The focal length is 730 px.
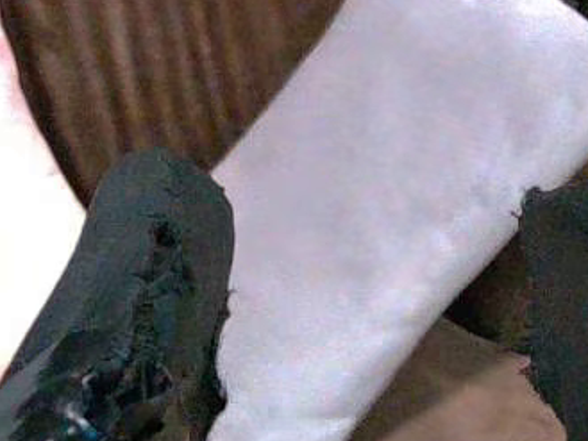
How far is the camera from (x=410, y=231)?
478mm

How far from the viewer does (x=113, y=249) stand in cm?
7.1

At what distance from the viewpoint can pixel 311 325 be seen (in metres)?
0.495

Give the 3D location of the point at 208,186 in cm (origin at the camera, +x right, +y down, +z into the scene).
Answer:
(-1.1, -0.4, 9.3)

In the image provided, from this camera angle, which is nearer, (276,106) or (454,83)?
(454,83)

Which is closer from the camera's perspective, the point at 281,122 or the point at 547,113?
the point at 547,113

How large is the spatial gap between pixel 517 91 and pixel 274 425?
269mm

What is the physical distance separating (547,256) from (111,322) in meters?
0.058

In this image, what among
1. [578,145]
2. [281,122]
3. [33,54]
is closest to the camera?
[578,145]

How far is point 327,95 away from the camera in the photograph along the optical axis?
0.540 metres

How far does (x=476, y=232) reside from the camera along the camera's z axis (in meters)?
0.469

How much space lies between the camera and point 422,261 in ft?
1.561

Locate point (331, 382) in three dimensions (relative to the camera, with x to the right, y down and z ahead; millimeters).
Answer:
(25, 105, 490)

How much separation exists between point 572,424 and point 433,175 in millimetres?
397

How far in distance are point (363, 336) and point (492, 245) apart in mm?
103

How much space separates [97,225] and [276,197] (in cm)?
45.8

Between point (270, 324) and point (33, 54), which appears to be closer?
point (270, 324)

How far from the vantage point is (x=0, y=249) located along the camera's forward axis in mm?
581

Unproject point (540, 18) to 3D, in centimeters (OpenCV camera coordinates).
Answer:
(16.6, -13.6, 47.4)

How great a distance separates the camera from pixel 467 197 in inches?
18.40

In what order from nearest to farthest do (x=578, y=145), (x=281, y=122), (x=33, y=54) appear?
(x=578, y=145) < (x=281, y=122) < (x=33, y=54)

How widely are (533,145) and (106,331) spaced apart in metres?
0.430

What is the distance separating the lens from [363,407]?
1.643 ft
